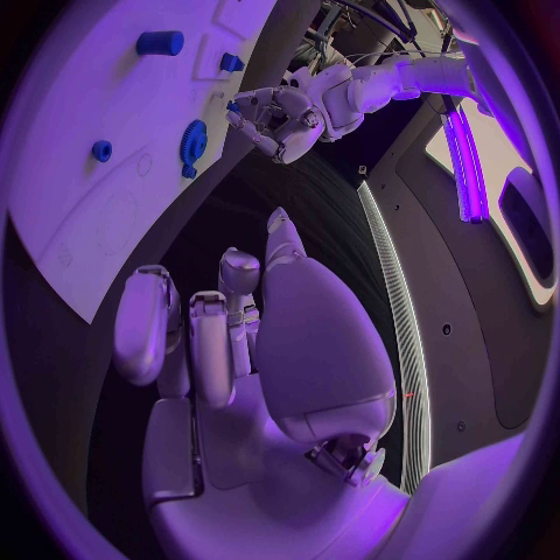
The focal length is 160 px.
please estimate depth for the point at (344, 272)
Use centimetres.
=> 129 centimetres
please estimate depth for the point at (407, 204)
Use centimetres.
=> 170 centimetres
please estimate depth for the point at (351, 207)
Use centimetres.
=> 214 centimetres
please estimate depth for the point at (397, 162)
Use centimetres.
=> 199 centimetres
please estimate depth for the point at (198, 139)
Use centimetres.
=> 19 centimetres
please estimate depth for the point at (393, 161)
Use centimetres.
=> 207 centimetres
